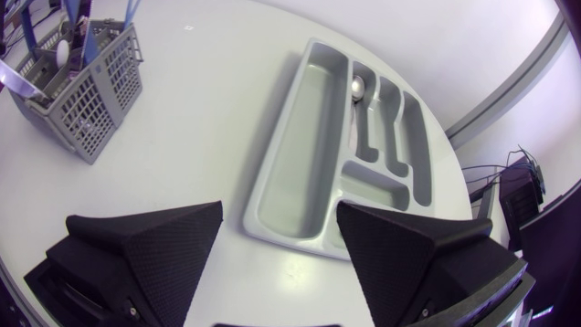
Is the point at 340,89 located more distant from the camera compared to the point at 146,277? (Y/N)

Y.

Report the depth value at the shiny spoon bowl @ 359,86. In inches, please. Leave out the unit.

14.8

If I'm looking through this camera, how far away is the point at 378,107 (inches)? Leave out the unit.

16.1

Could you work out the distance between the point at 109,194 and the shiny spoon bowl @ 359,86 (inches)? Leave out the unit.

17.7

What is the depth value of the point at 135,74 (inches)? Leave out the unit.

8.2

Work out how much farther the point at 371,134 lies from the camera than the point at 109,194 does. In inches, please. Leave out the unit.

5.8

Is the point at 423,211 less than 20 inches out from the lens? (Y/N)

Y.

